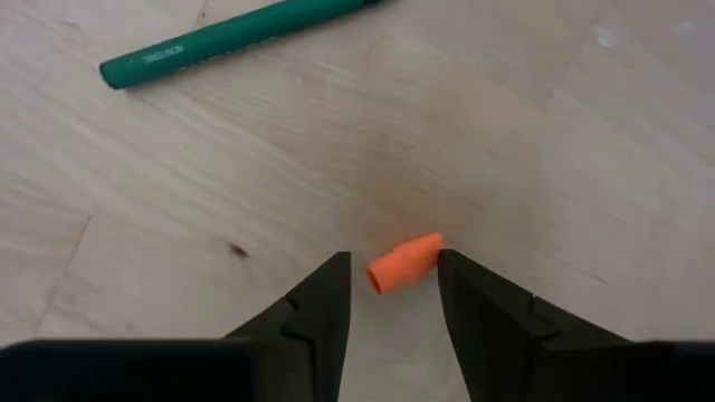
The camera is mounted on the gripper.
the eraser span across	1.2 centimetres.
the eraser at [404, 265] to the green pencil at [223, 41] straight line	8.0 centimetres.
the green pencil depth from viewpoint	9.8 centimetres.
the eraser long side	2.2 centimetres.
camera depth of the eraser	10.6 centimetres.
